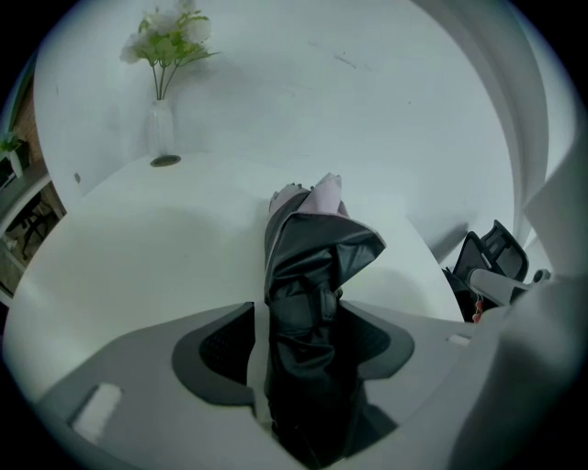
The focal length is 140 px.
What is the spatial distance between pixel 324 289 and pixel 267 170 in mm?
293

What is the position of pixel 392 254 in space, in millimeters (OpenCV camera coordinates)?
(187, 40, 229)

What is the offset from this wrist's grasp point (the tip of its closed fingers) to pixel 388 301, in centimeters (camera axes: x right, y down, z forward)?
(11.7, 3.7, 4.3)

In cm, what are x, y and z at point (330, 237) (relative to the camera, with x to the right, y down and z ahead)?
(2.4, 0.2, 8.9)

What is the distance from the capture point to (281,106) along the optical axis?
0.227 m

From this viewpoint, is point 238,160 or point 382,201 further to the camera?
point 382,201

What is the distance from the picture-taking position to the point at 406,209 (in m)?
0.404

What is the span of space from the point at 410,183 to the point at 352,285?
402mm

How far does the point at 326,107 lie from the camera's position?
0.746ft

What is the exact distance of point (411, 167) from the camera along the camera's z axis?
0.302 meters

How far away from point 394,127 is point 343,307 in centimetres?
40.0

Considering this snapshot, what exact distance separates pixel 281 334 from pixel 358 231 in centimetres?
8.2

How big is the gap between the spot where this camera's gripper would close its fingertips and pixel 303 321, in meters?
0.034

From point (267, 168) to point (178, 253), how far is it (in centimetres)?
26.7

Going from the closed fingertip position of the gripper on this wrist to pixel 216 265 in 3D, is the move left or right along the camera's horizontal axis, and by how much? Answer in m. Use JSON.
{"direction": "left", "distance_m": 0.083}

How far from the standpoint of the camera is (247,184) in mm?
236

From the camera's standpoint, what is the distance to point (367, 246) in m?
0.081

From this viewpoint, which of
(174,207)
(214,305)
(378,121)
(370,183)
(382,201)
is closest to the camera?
(214,305)

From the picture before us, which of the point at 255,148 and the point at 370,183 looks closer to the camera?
the point at 255,148

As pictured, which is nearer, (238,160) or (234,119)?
(234,119)

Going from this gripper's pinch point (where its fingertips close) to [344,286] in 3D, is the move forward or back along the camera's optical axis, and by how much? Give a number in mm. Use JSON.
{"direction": "forward", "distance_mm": 40}

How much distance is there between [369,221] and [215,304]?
1.011ft

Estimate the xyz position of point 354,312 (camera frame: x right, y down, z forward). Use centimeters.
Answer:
(3.9, 5.2, 7.9)

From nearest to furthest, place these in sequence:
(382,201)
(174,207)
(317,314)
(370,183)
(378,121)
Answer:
(317,314) → (174,207) → (378,121) → (370,183) → (382,201)

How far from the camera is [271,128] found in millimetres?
258

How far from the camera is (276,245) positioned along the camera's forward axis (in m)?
0.099

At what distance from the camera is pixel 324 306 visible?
7.9 centimetres
